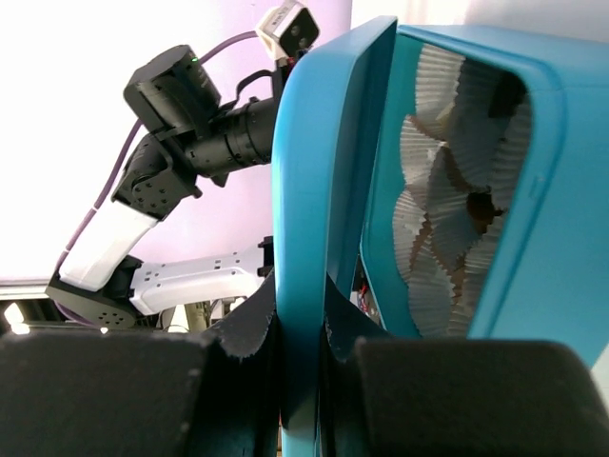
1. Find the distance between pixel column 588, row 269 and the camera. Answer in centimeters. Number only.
11.4
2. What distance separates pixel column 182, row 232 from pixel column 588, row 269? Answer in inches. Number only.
32.4
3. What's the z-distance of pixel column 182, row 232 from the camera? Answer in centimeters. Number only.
85.0
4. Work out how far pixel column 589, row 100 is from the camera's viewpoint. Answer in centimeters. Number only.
9.3
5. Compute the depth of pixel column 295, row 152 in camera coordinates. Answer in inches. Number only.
3.0
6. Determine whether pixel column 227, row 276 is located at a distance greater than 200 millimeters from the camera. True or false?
true
